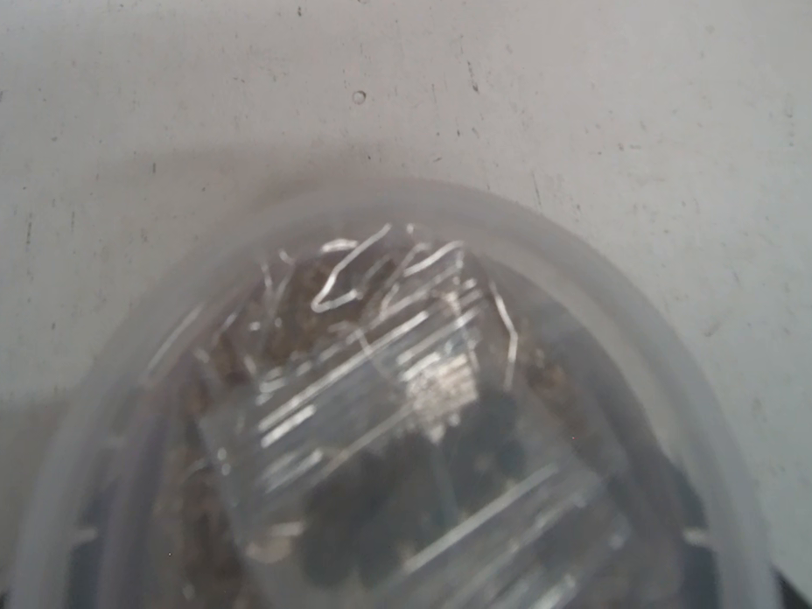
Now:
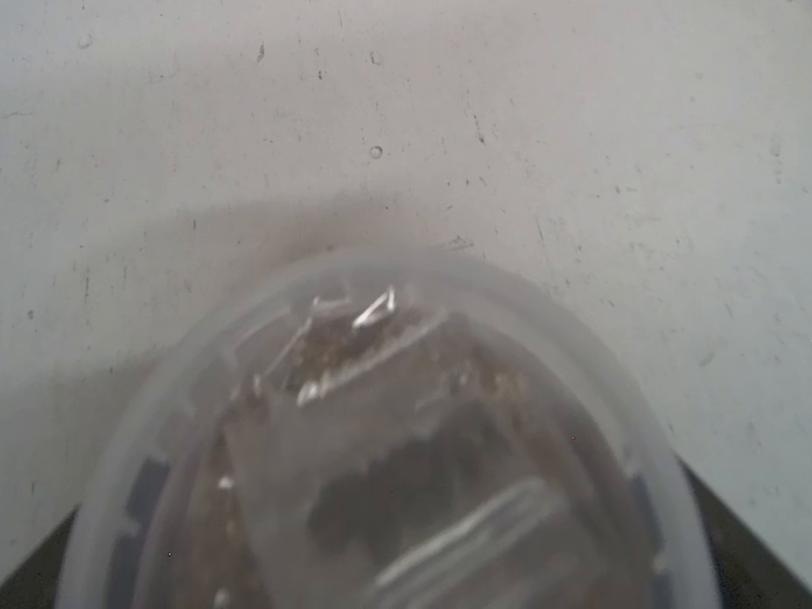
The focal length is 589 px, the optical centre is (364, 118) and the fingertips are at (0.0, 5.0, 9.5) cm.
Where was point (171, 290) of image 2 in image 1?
[125, 239]
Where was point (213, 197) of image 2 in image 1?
[175, 139]
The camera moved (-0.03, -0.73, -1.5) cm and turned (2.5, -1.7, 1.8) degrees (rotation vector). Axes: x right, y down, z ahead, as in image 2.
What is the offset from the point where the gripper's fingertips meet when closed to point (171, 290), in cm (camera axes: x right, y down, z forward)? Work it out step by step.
Match in image 1: (125, 239)
Lens distortion: small
Corrected for the turn = (125, 239) rotated by (-2.5, 1.7, -1.8) degrees = (147, 272)
Shift in x = 147 − 171 = -24 px
Pixels from centre = 147 − 364 = -217 px
Depth = (focal length × move right − pixels from centre × move ahead) ÷ shift = (589 × (-0.03) − (-217) × (-1.5)) ÷ (-24) = (-17.67 − 325.5) ÷ (-24) = -343.17 ÷ (-24) = 14.3 cm
Right of the camera ≈ -4.7 cm
Down from the camera ≈ 3.9 cm
Offset = (right, down, depth) − fingertips = (-4.7, 3.9, 14.3) − (0.0, 5.0, 9.5) = (-4.7, -1.1, 4.8) cm
Between the fingers? no
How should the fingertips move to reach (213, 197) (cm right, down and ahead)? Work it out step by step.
Match in image 1: (175, 139)
Lens distortion: small, but non-square pixels can throw off triangulation
Depth ≈ 15.4 cm
Right of the camera = (x − centre x) × depth ÷ focal length = (213 − 364) × 15.4 ÷ 589 = -3.9 cm
Down from the camera = (y − centre y) × depth ÷ focal length = (197 − 118) × 15.4 ÷ 589 = 2.1 cm
Offset = (right, down, depth) − fingertips = (-3.9, 2.1, 15.4) − (0.0, 5.0, 9.5) = (-3.9, -2.9, 5.9) cm
Between the fingers? no
